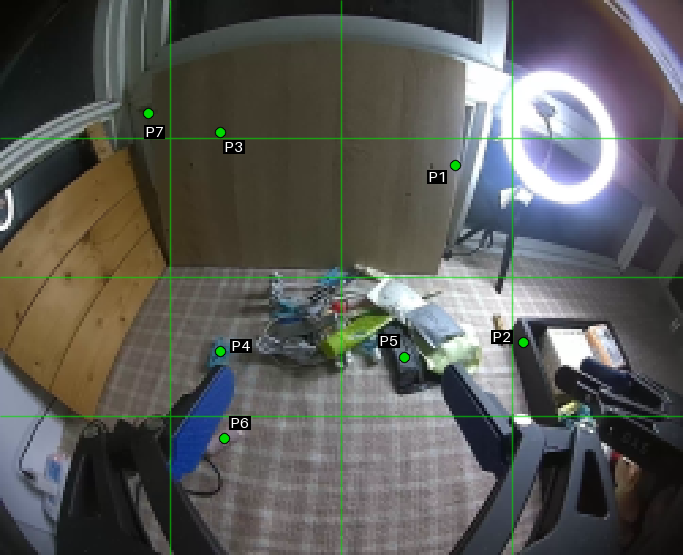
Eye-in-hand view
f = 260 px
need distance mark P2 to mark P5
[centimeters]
The segment joining mark P2 and mark P5 has a length of 20.6 cm.
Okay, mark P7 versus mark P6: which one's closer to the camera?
Of mark P7 and mark P6, the one in front from the camera's view is mark P6.
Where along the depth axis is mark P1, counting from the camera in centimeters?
The estimated depth of mark P1 from the camera is 37.4 cm.
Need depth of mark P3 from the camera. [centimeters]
Relative to the camera, mark P3 sits at a depth of 34.9 cm.
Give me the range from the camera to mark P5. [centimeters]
The range from the camera to mark P5 is 34.7 cm.
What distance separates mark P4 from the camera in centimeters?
The camera depth at mark P4 is 34.3 cm.
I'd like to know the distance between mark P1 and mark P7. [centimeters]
Taking depth into account, mark P1 and mark P7 are 57.0 cm apart.
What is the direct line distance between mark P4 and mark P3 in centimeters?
The actual distance between mark P4 and mark P3 is close to 35.0 cm.
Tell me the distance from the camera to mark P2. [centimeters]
The distance between the lens and mark P2 is 33.8 cm.
